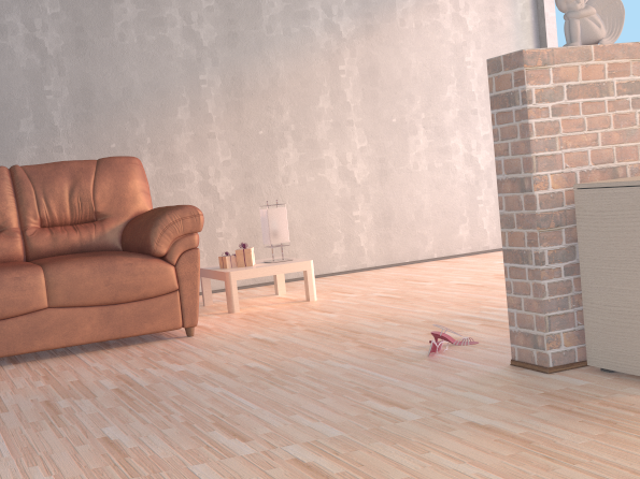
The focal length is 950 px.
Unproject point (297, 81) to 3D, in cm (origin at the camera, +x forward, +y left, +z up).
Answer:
(677, 16, 112)

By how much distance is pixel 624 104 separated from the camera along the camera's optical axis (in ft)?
10.8

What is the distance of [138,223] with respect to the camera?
493cm

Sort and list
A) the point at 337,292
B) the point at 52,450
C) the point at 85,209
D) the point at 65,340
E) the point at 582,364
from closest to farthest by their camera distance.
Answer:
the point at 52,450
the point at 582,364
the point at 65,340
the point at 85,209
the point at 337,292

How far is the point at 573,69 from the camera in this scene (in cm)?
322

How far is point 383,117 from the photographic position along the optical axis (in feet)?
23.1

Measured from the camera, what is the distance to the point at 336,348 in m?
4.01

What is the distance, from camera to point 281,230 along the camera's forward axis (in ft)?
18.7

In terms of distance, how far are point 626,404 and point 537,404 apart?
0.24 metres

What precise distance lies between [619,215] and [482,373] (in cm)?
71

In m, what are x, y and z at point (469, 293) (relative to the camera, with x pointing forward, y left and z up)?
(5.28, -0.81, -0.30)

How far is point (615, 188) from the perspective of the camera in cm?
298

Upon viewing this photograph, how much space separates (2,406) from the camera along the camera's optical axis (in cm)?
345

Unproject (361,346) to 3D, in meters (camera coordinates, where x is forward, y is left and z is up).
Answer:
(4.00, -0.17, -0.45)

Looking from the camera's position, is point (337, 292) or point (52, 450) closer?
point (52, 450)

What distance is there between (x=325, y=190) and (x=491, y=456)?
4.62m

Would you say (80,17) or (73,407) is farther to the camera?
(80,17)

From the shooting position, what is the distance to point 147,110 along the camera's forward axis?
633cm

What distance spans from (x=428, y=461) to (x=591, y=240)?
3.57 ft

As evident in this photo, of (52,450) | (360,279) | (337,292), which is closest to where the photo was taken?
(52,450)

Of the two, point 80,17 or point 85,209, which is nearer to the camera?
point 85,209

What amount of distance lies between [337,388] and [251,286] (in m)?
3.44

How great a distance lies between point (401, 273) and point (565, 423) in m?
4.03
